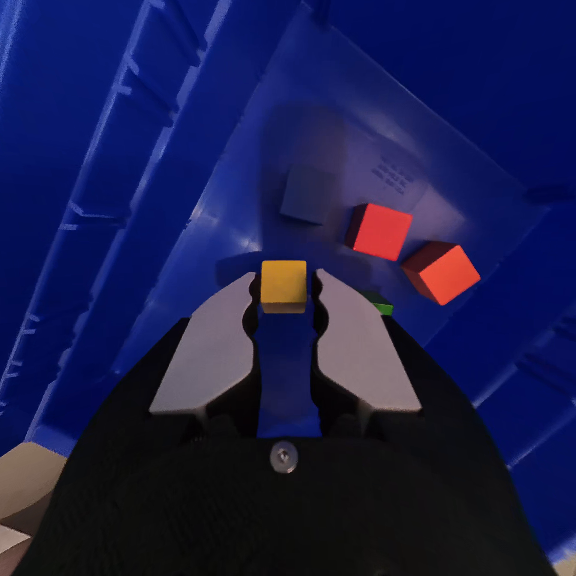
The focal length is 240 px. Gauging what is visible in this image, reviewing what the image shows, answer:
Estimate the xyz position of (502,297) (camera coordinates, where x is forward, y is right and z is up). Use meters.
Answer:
(0.145, 0.129, -0.005)

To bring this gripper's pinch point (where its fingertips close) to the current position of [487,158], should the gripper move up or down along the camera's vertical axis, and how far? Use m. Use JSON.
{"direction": "up", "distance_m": 0.069}

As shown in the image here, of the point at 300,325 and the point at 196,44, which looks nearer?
the point at 196,44

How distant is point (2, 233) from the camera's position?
0.066 m

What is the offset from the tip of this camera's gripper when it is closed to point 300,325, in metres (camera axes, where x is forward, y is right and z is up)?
(0.027, 0.010, -0.033)

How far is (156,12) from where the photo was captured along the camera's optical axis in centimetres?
6.7

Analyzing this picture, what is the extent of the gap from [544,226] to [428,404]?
0.158 meters

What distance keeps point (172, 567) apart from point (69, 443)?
15.9 centimetres

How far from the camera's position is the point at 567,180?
0.126 meters

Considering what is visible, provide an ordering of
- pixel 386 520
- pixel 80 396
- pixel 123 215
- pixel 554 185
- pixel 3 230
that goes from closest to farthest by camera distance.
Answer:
pixel 386 520, pixel 3 230, pixel 123 215, pixel 554 185, pixel 80 396

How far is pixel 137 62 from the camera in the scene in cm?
7.0

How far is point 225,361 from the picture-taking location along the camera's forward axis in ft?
0.251

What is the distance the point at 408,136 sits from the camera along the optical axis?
0.138 meters

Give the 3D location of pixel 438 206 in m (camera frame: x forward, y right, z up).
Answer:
(0.149, 0.093, 0.050)

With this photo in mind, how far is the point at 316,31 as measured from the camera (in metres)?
0.125

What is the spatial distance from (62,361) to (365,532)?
0.153 m

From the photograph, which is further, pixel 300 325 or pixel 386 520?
pixel 300 325

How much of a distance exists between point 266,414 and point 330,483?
0.163 metres

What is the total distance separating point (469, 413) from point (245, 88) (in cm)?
16.3

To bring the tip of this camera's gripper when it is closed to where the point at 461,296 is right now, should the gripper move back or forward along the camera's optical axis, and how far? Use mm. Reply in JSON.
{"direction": "forward", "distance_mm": 19}

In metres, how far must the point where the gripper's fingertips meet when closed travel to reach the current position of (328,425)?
0.119

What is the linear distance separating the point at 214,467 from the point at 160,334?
5.87 inches

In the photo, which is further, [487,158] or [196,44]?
[487,158]

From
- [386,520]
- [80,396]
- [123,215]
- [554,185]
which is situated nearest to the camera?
[386,520]

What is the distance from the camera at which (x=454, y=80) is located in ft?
0.372

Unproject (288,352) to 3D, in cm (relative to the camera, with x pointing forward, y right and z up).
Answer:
(17.9, 0.0, -4.8)

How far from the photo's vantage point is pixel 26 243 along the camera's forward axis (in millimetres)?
73
